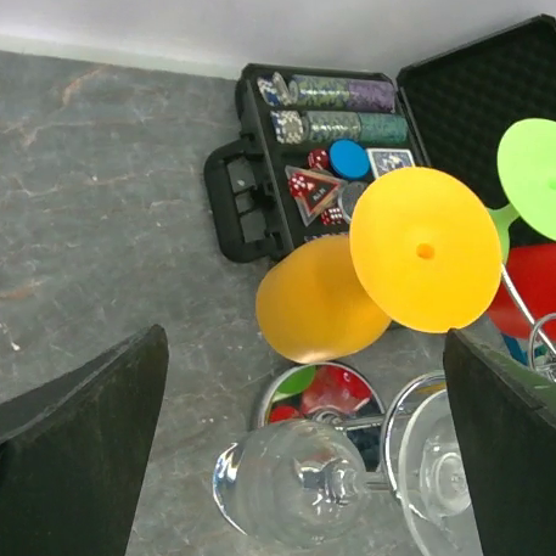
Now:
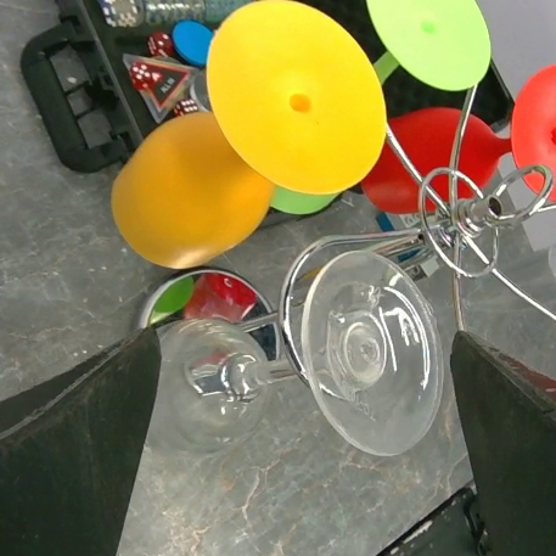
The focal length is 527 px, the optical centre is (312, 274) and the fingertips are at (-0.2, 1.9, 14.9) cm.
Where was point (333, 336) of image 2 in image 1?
[427, 461]
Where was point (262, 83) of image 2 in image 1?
[393, 234]
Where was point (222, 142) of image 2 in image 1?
[354, 275]
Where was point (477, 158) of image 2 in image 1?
out of view
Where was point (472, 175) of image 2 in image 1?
out of view
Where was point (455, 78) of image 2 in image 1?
out of view
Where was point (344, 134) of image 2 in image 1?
[461, 281]
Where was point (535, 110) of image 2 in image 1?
out of view
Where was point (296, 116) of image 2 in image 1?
[420, 262]
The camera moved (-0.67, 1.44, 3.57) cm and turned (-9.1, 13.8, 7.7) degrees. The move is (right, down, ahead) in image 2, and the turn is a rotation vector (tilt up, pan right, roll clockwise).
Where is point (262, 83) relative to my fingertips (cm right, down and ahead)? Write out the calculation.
Match in image 1: (393, 234)
Lens distortion: small
Without the rotation = (393, 234) rotated by (9.1, -13.8, -7.7) degrees = (254, 146)
Parallax in y = 146 − 83 = 63 px
Pixels from centre = 146 − 274 = -128 px
Depth = (focal length × move down − pixels from centre × move ahead) ÷ parallax = (527 × 1.44 − (-128) × 3.57) ÷ 63 = (758.88 − (-456.96)) ÷ 63 = 1215.84 ÷ 63 = 19.3 cm
Right of the camera = (x − centre x) × depth ÷ focal length = (262 − 312) × 19.3 ÷ 527 = -1.8 cm
Down from the camera = (y − centre y) × depth ÷ focal length = (83 − 274) × 19.3 ÷ 527 = -7.0 cm
From the fingertips = (right, down, depth) − fingertips = (-1.8, -7.0, 19.3) − (-0.2, 1.9, 14.9) = (-1.6, -8.9, 4.4) cm
Would closing now pinch that exact spot? no
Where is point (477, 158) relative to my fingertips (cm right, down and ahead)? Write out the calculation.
Match in image 1: out of view, so can't triangulate
Estimated depth ≈ 33.7 cm
Right of the camera = (x − centre x) × depth ÷ focal length = (477 − 312) × 33.7 ÷ 527 = 10.6 cm
Down from the camera = (y − centre y) × depth ÷ focal length = (158 − 274) × 33.7 ÷ 527 = -7.4 cm
From the fingertips = (right, down, depth) − fingertips = (10.6, -7.4, 33.7) − (-0.2, 1.9, 14.9) = (10.8, -9.3, 18.8) cm
Would closing now pinch that exact spot? no
